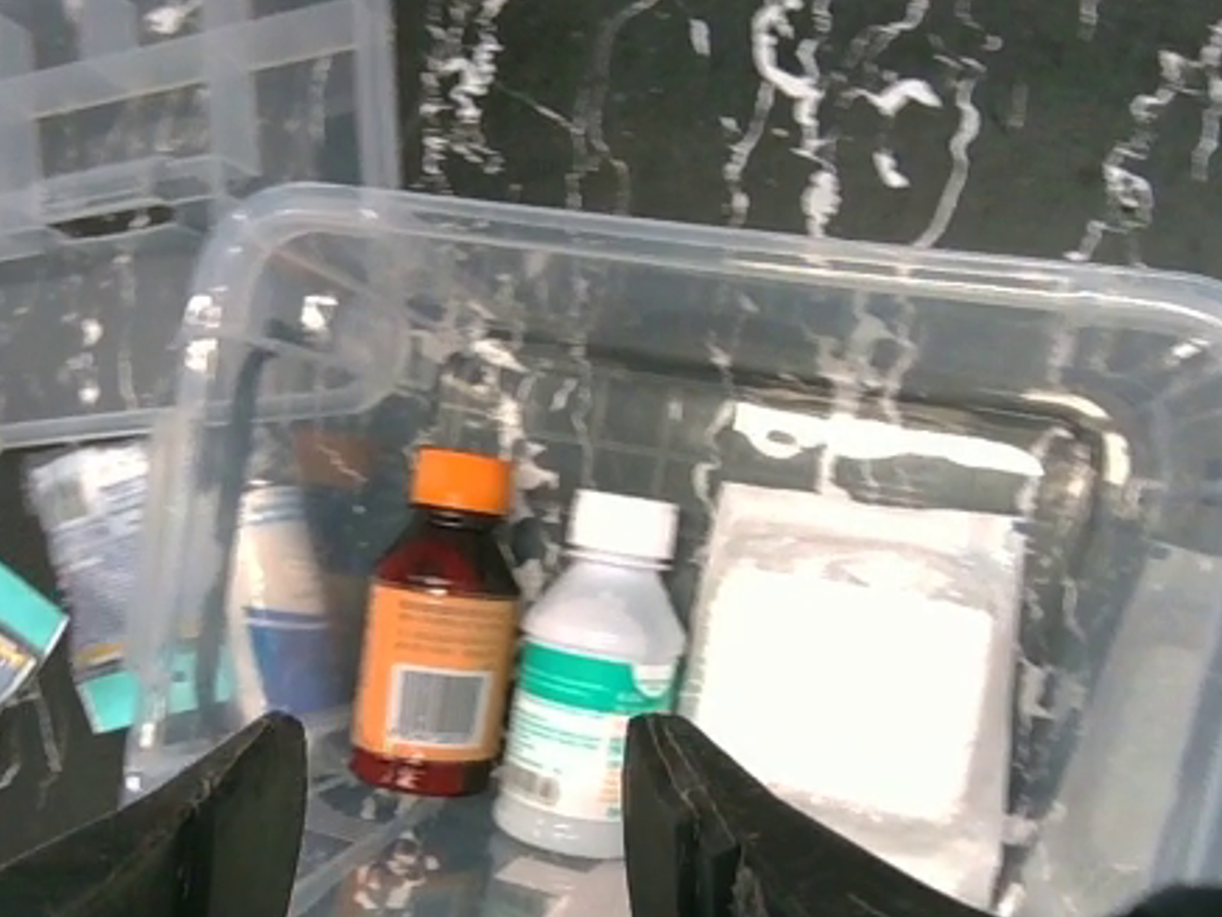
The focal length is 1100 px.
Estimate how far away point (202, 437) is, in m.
0.24
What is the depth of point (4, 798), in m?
0.41
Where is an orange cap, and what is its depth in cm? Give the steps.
Position in the image: (454, 479)
Opposite edges: (414, 474), (508, 487)
Size in pixels = √((508 - 414)² + (487 - 474)²) = 95 px
Real size ≈ 2.7 cm
Depth = focal length · real size / size in pixels = 1100 · 2.7 / 95 = 31.3 cm
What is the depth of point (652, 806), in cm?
11.7
